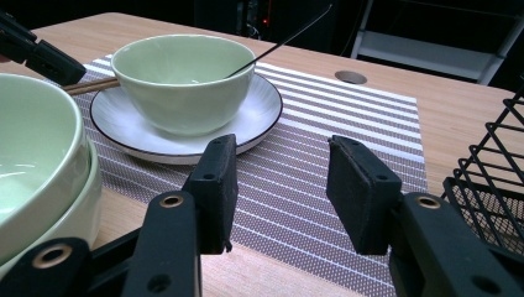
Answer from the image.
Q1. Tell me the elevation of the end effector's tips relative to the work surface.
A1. 8.8 cm

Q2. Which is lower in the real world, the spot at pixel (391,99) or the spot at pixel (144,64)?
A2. the spot at pixel (391,99)

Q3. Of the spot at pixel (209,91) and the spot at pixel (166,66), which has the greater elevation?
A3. the spot at pixel (209,91)

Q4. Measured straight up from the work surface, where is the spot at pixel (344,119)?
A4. 0.0 cm

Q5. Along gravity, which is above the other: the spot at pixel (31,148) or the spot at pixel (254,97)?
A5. the spot at pixel (31,148)

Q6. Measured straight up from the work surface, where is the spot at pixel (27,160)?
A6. 4.3 cm

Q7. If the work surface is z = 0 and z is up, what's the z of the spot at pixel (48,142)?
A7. 5.6 cm

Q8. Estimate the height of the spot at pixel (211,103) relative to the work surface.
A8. 5.6 cm

